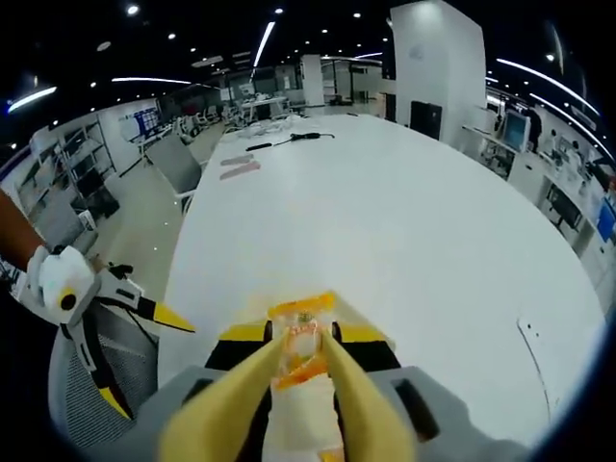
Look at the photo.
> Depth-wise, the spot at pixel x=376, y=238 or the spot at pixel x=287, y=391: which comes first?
the spot at pixel x=287, y=391
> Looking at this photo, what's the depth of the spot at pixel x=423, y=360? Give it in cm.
19.0 cm
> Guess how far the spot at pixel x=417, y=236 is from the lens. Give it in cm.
35.7 cm
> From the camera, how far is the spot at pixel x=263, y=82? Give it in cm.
492.2 cm
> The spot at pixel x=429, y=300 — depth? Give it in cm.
25.4 cm
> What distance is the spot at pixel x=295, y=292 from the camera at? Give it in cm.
29.7 cm
